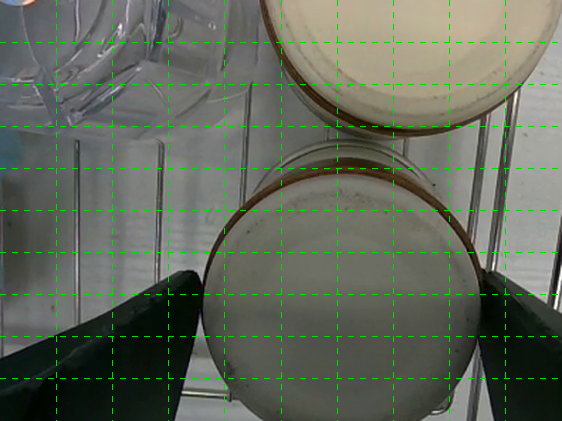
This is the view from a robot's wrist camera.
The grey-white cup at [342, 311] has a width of 7 cm.
